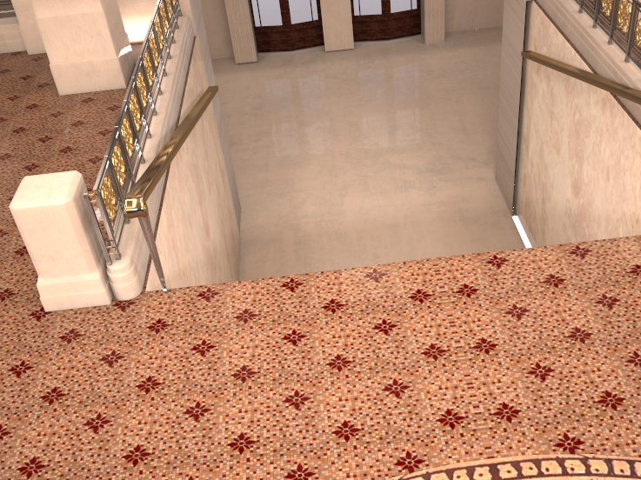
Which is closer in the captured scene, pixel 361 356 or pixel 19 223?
pixel 361 356

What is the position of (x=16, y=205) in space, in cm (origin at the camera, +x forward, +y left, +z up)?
(480, 185, 20)

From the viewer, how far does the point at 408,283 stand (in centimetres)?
506

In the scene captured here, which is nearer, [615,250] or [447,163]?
[615,250]

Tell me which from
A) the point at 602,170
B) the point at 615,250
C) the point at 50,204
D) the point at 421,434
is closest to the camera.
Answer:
the point at 421,434

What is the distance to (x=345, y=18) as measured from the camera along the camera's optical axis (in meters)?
16.3

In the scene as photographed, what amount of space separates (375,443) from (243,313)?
1.42 meters

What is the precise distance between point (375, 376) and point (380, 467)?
0.67 metres

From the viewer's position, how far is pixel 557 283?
489 centimetres

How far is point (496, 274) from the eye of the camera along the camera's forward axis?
504cm

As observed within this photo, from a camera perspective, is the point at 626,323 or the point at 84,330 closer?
the point at 626,323

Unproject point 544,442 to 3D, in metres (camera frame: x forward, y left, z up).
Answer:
(3.83, -1.15, -1.04)

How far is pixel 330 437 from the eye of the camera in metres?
4.01

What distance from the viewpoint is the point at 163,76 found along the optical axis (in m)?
7.61

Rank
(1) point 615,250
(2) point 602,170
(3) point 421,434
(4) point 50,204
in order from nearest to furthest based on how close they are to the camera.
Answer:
(3) point 421,434 < (4) point 50,204 < (1) point 615,250 < (2) point 602,170

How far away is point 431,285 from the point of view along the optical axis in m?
5.01

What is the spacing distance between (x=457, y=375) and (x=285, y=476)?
1159mm

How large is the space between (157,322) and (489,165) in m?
8.27

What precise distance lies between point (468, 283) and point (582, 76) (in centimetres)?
313

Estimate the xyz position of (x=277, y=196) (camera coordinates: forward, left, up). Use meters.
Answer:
(12.04, 0.67, 0.65)

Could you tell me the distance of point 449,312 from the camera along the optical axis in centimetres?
477

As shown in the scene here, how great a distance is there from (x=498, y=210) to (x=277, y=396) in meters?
7.45

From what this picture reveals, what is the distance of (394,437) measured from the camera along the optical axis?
13.0ft
